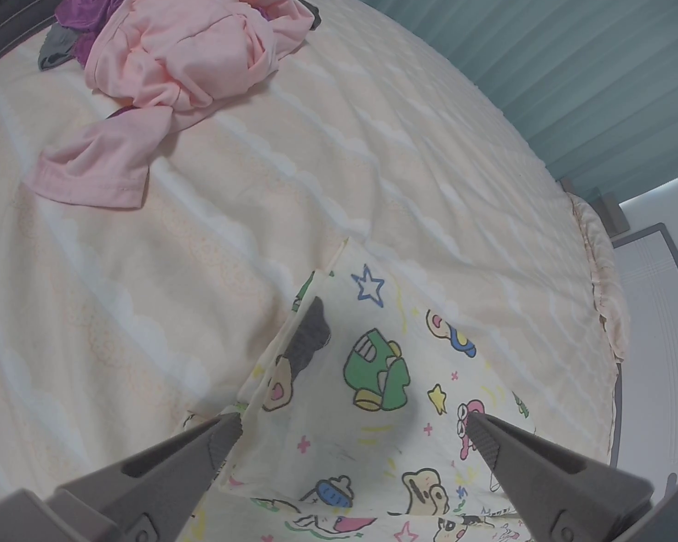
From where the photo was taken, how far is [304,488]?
0.252 feet

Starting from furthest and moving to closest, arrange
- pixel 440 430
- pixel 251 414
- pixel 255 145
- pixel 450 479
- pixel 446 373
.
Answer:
1. pixel 255 145
2. pixel 446 373
3. pixel 440 430
4. pixel 450 479
5. pixel 251 414

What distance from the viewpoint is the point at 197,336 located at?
110 mm

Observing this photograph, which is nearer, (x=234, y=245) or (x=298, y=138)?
(x=234, y=245)

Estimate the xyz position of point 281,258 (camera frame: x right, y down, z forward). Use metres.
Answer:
(-0.036, -0.008, 0.148)

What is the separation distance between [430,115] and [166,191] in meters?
0.386

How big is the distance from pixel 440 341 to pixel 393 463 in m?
0.093

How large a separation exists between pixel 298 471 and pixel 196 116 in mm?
244

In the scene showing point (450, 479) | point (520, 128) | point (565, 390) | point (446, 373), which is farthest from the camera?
point (520, 128)

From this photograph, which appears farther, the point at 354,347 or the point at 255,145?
the point at 255,145

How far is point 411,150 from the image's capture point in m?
0.260

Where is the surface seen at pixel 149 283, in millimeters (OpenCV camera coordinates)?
(-103, 4, 110)

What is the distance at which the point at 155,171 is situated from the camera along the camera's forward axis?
5.16 inches

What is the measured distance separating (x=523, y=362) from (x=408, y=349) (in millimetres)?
196

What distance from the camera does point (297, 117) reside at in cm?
20.7

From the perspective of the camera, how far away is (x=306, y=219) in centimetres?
16.7

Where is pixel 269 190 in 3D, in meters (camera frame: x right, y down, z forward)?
(-0.049, -0.058, 0.166)

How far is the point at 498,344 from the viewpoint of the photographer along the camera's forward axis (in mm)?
204

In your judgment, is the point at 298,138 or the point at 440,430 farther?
the point at 298,138

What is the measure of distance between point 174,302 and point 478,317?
238 mm

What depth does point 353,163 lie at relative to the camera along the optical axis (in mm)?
210

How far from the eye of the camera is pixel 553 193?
2.197ft

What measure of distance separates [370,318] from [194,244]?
112 millimetres
